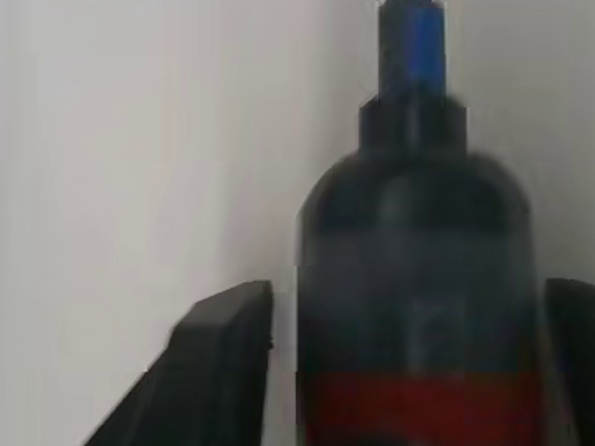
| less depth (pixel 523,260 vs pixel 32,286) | pixel 523,260 |
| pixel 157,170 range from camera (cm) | 13 |
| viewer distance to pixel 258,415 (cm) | 9 |
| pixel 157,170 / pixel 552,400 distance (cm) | 8 |
